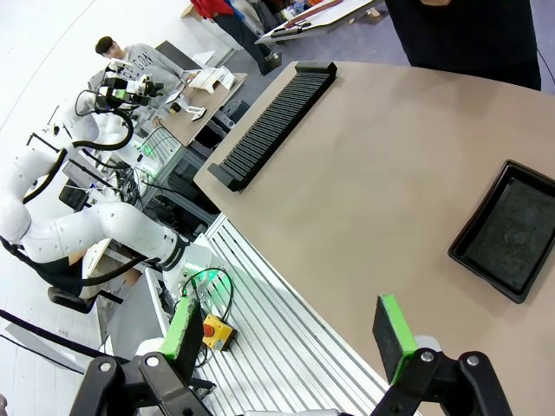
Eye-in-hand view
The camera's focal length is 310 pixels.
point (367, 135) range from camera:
666mm
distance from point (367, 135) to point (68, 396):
2903mm
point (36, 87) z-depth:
3121mm
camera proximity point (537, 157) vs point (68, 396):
point (537, 157)
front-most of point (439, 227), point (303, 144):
point (439, 227)
